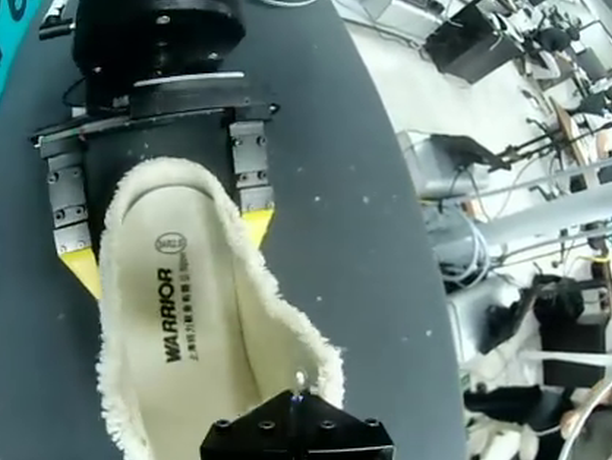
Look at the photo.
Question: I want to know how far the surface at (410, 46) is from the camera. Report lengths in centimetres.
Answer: ~174.9 centimetres

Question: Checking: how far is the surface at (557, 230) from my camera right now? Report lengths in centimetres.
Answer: ~71.9 centimetres

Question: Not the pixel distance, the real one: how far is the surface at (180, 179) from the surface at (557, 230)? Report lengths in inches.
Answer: ~39.5 inches

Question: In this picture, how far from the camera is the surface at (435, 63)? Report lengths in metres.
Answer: ~1.840 metres

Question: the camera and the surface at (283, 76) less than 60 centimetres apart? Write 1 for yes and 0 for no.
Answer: 1

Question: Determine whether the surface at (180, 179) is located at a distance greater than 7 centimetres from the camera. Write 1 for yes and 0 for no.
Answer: 1

